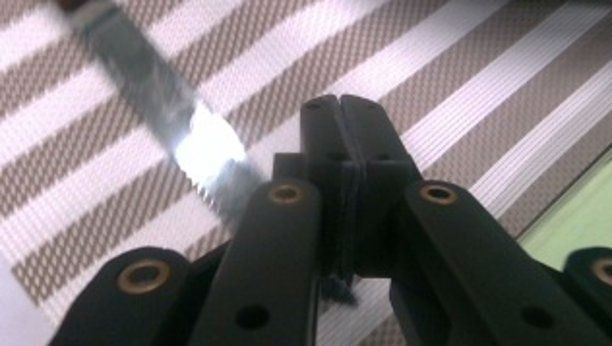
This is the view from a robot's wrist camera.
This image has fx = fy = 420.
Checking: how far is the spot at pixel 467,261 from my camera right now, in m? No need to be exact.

About 0.06 meters.

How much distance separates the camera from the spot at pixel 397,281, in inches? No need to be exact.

About 3 inches.

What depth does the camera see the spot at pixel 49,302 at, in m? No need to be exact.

Looks like 0.10 meters.

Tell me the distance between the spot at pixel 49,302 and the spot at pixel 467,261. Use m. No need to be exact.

Around 0.10 meters.

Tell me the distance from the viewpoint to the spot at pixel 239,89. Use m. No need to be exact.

0.12 meters.

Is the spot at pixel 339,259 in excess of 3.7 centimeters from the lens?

yes

